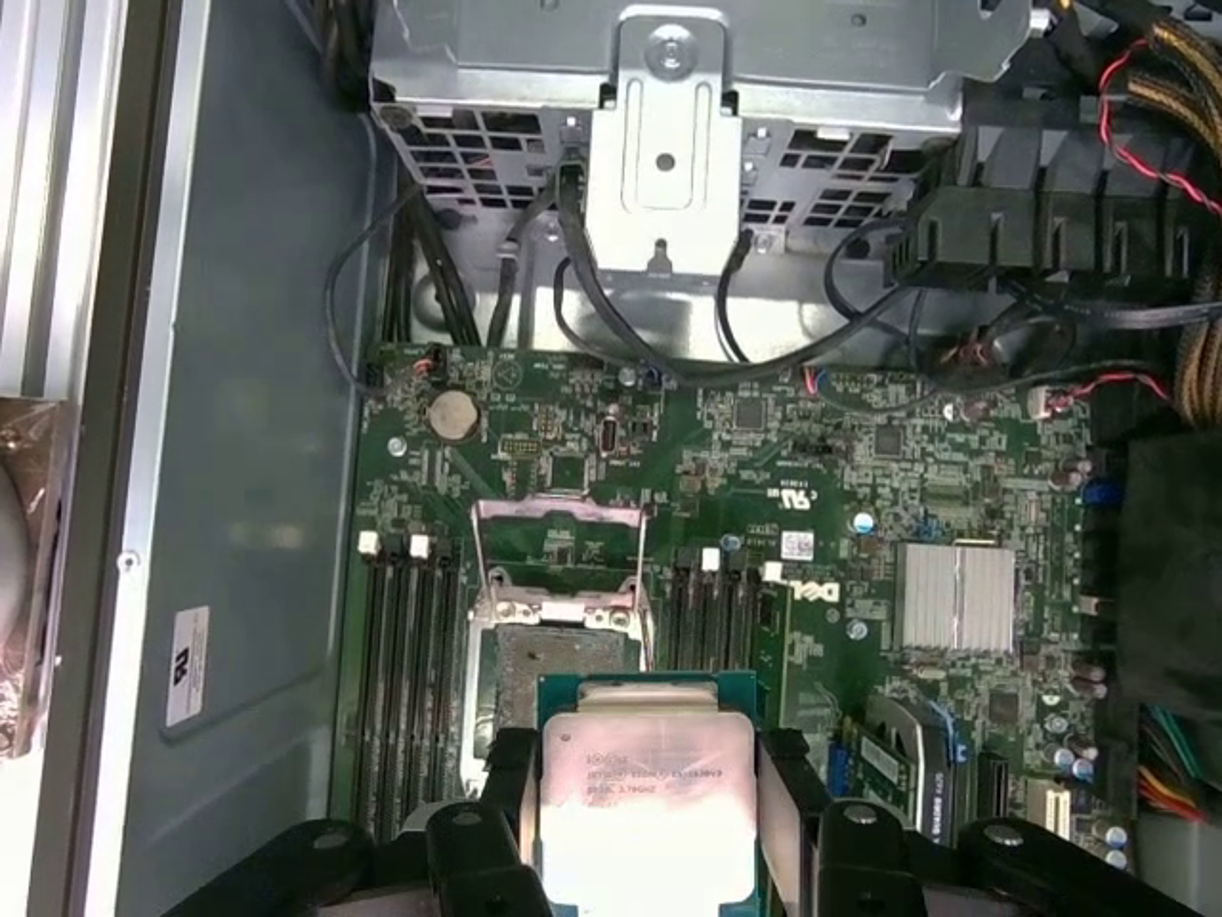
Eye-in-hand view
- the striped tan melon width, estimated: No striped tan melon in this image.
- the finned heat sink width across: 46 mm.
